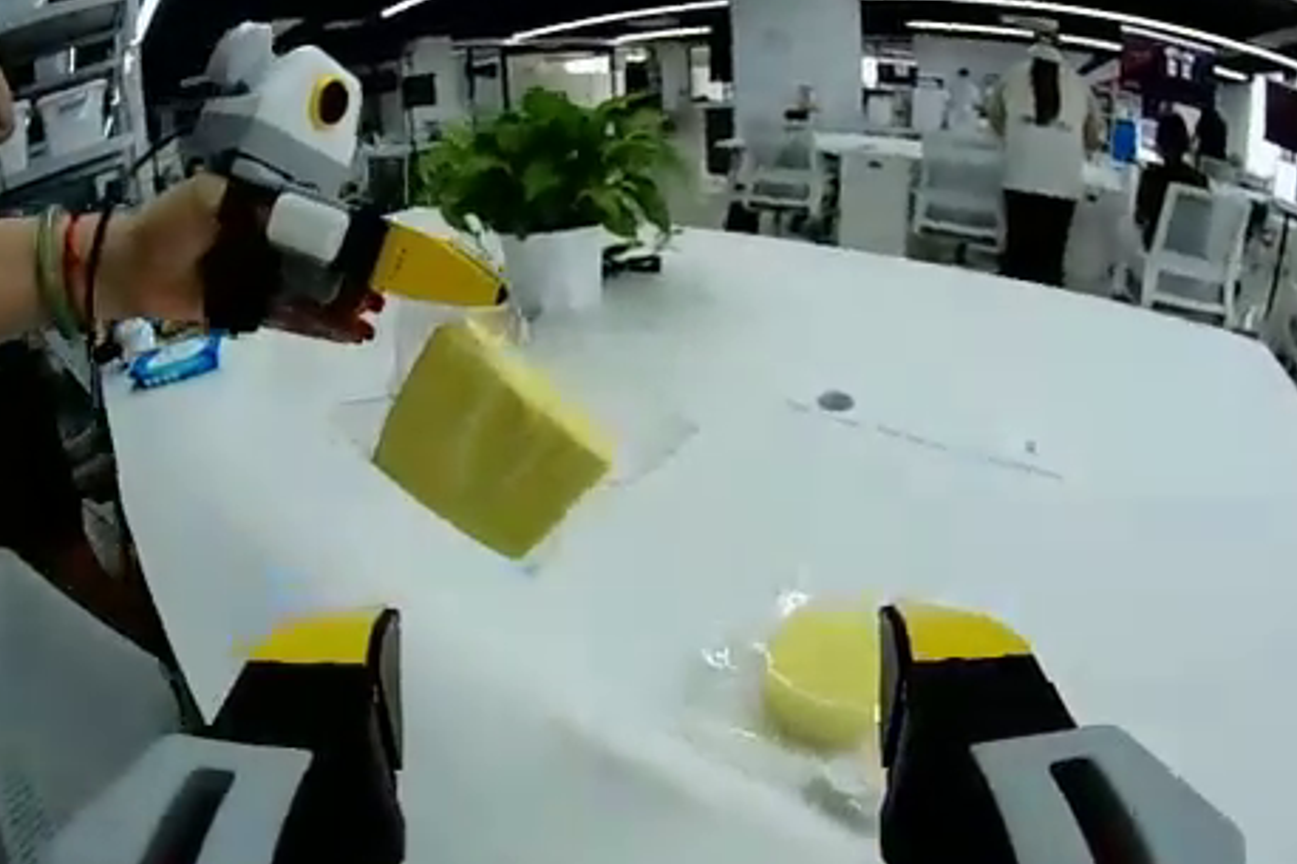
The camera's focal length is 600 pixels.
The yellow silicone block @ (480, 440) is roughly 83 mm across.
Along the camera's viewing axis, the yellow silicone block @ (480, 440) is 231 mm out.
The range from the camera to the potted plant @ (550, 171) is 744 mm.
